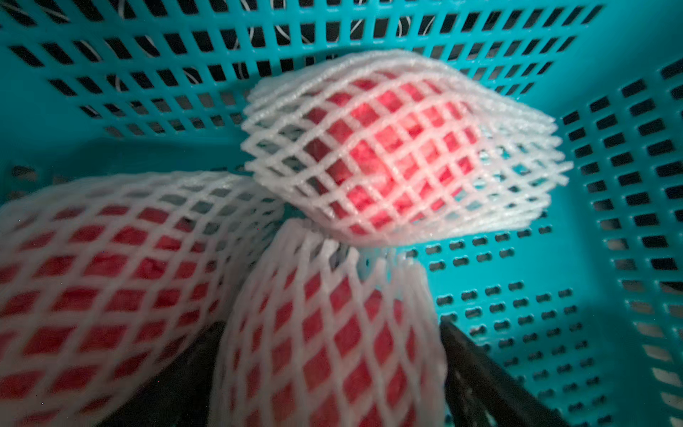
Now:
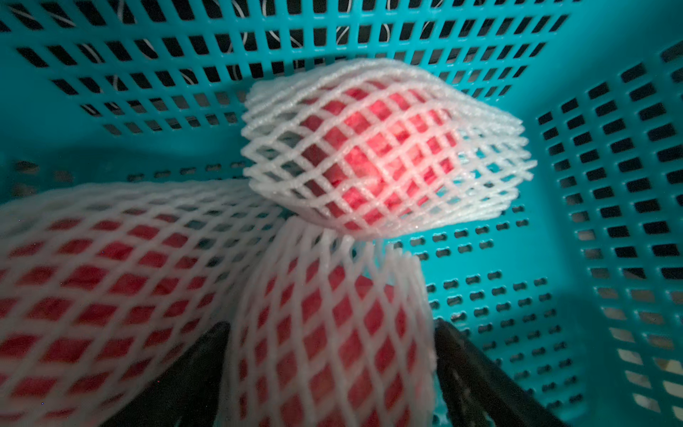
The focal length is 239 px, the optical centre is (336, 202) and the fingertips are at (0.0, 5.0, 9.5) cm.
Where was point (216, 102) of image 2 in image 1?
[221, 102]
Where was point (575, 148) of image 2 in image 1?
[605, 150]
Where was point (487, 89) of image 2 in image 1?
[509, 87]
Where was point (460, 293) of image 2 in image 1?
[479, 305]
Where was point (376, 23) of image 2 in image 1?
[394, 16]
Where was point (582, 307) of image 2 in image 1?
[612, 322]
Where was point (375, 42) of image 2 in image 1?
[392, 37]
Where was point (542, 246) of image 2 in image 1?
[567, 255]
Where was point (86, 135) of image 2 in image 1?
[86, 137]
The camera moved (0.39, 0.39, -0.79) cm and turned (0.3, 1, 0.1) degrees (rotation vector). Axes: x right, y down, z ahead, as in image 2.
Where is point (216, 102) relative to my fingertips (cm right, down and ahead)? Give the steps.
Match in image 1: (221, 102)
Lens distortion: small
With the camera's turn undone = (221, 102) rotated by (-0.3, -1, -0.1) degrees = (216, 103)
Shift in y = 103 - 102 = 1 px, too small to triangulate
Depth by eye: about 12.8 cm
Right of the camera: about -6.4 cm
Down from the camera: about -5.0 cm
Offset = (right, down, depth) - fingertips = (-6.4, -5.0, 12.8) - (0.0, 5.0, 9.5) = (-6.4, -10.0, 3.3) cm
If I closed now, would that point be between the fingertips? no
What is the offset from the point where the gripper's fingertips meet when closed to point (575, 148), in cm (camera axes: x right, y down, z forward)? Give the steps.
Match in image 1: (605, 150)
Lens distortion: small
With the camera's turn undone = (605, 150) rotated by (-0.3, -1, -0.1) degrees = (595, 152)
Shift in x = 595 - 575 = 20 px
Pixels from centre = 595 - 336 = 259 px
Depth = (focal length * move right - pixels from centre * move ahead) / shift = (239 * 0.39 - 259 * (-0.79)) / 20 = (93.21 - (-204.61)) / 20 = 297.82 / 20 = 14.9 cm
Right of the camera: about 14.9 cm
Down from the camera: about -3.1 cm
Offset = (right, down, depth) - fingertips = (14.9, -3.1, 14.9) - (0.0, 5.0, 9.5) = (14.9, -8.1, 5.4) cm
If I closed now, would that point be between the fingertips? no
